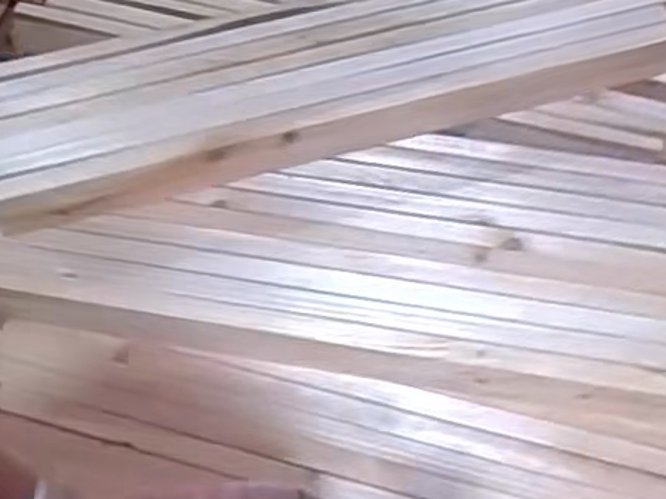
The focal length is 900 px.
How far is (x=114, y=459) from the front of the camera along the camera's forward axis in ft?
1.81

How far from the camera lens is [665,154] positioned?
63.8 centimetres

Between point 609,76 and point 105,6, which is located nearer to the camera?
point 609,76

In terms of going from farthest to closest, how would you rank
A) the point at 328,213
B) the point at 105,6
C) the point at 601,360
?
the point at 105,6, the point at 328,213, the point at 601,360

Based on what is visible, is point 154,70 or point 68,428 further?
point 154,70

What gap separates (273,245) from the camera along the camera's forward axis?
1.920ft

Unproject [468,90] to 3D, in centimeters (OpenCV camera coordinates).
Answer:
(9.2, -10.8, 61.2)

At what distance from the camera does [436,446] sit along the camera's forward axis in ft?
1.81

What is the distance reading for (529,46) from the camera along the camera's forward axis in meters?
0.62

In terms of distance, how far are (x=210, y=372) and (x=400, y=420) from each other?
4.92 inches

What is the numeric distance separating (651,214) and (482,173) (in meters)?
0.11

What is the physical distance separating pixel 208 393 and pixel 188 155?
0.505 feet

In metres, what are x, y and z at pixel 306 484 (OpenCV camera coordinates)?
(-0.016, 0.140, 0.539)

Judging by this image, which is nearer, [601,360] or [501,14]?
[601,360]

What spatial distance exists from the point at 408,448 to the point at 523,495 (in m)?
0.07

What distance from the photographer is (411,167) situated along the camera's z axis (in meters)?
0.62

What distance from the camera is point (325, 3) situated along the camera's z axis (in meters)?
0.67

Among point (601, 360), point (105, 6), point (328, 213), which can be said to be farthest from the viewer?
point (105, 6)

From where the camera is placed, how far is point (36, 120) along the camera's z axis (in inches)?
23.29

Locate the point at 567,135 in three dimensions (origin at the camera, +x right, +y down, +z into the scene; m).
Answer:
(0.165, -0.081, 0.639)

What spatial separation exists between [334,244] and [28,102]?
225 millimetres

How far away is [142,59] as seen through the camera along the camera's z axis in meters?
0.63

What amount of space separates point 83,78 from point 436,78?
241mm
